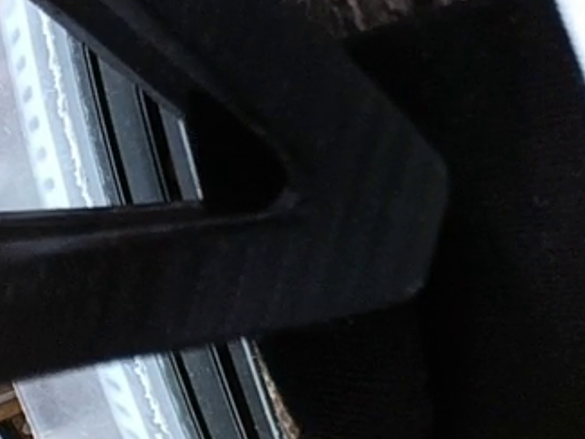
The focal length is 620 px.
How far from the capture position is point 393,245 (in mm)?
53

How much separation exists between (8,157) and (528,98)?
254 mm

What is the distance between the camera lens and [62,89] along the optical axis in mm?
171

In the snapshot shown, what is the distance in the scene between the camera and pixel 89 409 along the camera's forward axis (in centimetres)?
27.6

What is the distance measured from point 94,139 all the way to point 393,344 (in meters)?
0.120

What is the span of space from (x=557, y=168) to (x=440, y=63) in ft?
0.060

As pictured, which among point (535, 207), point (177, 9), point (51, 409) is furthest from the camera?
point (51, 409)

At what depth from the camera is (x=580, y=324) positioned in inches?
2.46

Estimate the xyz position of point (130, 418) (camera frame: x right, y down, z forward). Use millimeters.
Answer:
(-61, 74, 217)

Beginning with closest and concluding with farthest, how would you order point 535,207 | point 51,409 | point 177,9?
point 177,9 < point 535,207 < point 51,409

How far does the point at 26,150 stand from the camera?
0.742 ft

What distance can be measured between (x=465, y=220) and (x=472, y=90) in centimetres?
1.6

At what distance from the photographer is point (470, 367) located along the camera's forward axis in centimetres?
7.7

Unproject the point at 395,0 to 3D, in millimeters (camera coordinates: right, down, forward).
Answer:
(13, -27, 72)

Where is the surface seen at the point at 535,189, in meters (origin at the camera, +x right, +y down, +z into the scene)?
(0.026, -0.003, 0.063)

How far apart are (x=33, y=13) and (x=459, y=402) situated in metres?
0.171

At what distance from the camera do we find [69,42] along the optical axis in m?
0.166

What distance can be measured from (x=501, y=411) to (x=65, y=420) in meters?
0.333

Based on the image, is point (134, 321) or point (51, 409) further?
point (51, 409)

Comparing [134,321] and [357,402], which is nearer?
[134,321]

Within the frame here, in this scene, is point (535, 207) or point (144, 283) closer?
point (144, 283)

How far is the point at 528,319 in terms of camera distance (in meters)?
0.068

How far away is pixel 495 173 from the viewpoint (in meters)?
0.066
